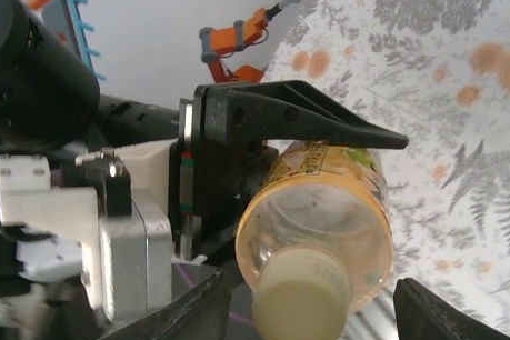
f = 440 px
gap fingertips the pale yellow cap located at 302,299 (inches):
0.5
